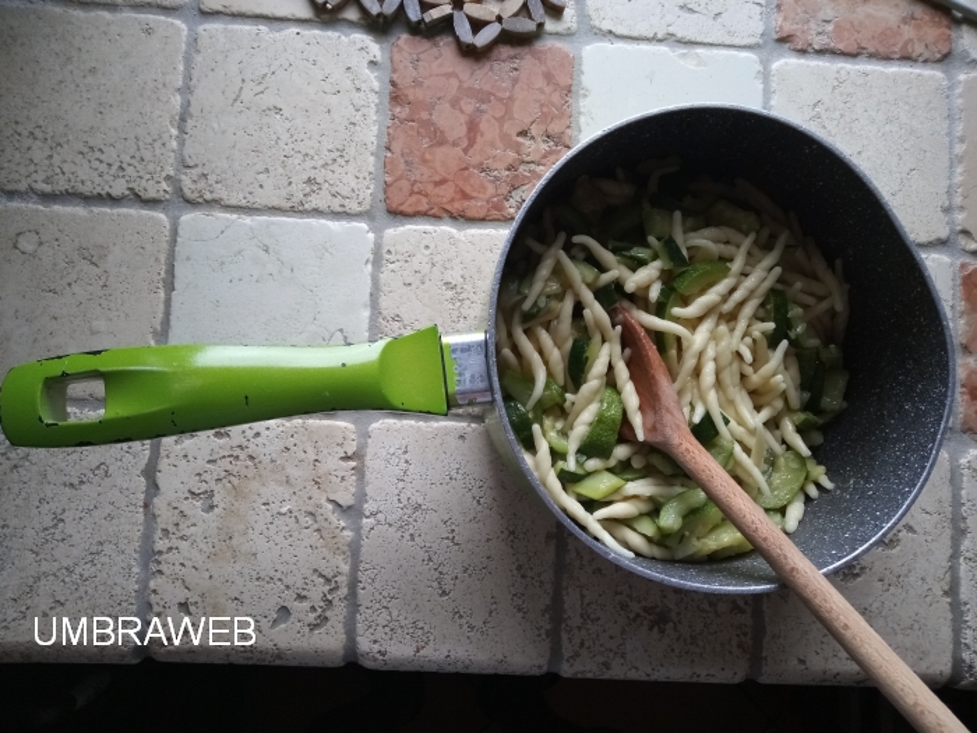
**Question:** Find the depth of the pan rim @ x=653, y=564.
[1] 254 mm
[2] 497 mm
**Answer:** 2

**Question:** With the gripper opened to 80 mm, will the pan rim @ x=653, y=564 fit between the fingers?
[1] No
[2] Yes
**Answer:** 1

**Question:** Figure out the length of the sliced zucchini @ x=605, y=426.
[1] 32 mm
[2] 11 mm
[3] 18 mm
[4] 6 mm
**Answer:** 1

